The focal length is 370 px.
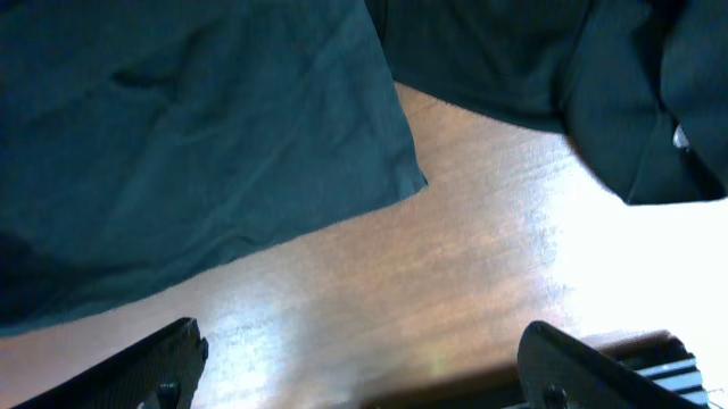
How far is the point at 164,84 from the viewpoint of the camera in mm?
271

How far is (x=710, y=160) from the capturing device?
0.22 metres

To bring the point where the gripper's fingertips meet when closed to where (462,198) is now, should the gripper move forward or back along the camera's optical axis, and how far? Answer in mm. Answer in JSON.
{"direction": "forward", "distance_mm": 171}

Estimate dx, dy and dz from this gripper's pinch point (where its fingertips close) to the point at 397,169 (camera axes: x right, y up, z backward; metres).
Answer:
(0.026, 0.059, -0.170)

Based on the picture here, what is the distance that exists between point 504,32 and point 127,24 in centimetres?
25.5

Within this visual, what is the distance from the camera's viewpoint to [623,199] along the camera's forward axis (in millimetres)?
239

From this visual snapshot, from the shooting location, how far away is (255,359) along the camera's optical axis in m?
0.35

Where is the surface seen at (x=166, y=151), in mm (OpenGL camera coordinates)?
(-153, 41, -290)

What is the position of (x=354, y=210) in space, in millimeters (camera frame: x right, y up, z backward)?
(-5, -6, -282)

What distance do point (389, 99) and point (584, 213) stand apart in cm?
15.7

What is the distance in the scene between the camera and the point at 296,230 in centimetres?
29.7

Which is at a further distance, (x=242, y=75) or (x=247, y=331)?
(x=247, y=331)

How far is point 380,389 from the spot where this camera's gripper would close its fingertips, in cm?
28.6

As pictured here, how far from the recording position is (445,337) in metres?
0.31

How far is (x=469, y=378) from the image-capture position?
324 millimetres

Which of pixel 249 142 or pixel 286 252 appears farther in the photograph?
pixel 286 252

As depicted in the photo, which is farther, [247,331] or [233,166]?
[247,331]

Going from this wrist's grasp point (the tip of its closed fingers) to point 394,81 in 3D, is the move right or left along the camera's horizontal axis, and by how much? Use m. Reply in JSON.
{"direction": "right", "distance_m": 0.022}

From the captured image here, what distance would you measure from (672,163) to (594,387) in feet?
0.76

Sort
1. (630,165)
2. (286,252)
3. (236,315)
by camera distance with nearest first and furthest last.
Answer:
(630,165), (286,252), (236,315)

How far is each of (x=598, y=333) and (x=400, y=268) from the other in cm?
16.3

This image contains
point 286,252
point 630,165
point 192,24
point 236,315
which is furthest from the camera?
point 236,315

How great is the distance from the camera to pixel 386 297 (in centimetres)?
30.7

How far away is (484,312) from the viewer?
0.976 ft

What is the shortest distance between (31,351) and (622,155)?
0.59 metres

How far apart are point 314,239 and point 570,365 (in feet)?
0.78

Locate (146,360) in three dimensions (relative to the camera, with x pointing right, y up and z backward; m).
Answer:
(-0.041, -0.030, -0.071)
